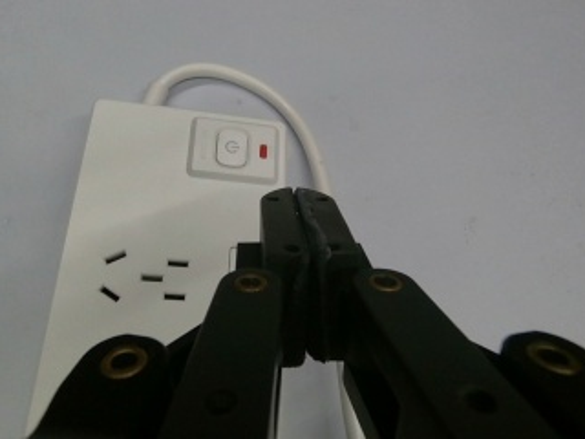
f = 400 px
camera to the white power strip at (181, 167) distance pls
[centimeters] Measured from the camera, the white power strip at (181, 167) is 16.9 cm away.
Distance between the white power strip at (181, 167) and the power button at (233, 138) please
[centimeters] The distance of the white power strip at (181, 167) from the power button at (233, 138) is about 2.6 cm.
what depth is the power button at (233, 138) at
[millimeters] From the viewpoint of this photo, the power button at (233, 138) is 174 mm away.
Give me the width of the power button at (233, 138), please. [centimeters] To grasp the power button at (233, 138), the gripper must open about 1.3 cm.
